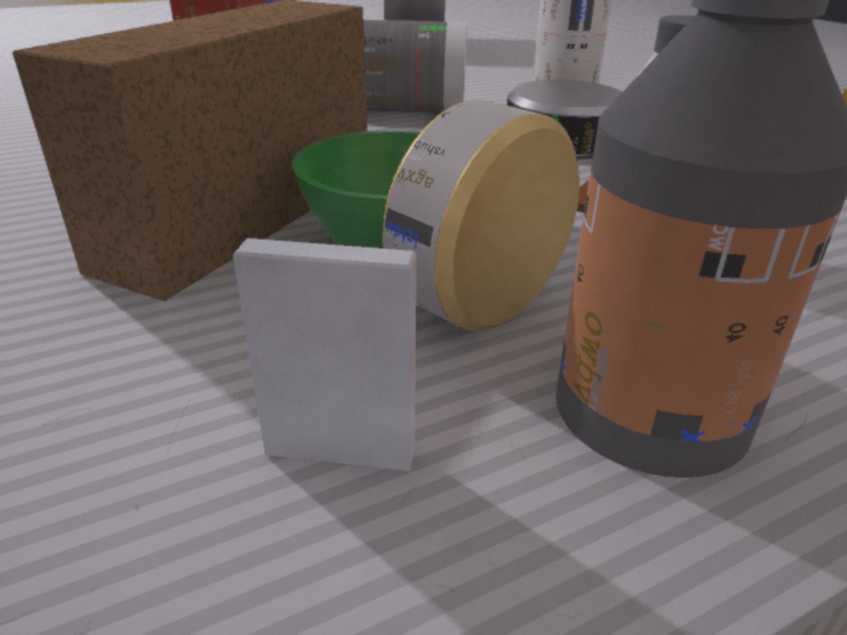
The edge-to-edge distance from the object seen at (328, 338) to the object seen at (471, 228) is 4.6 centimeters.
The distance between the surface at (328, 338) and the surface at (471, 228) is 7.2 centimeters.
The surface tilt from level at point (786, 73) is 54 deg.
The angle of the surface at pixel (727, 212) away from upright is 0 deg.
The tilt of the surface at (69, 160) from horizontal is 90 deg.
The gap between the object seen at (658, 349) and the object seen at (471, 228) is 3.3 centimeters.
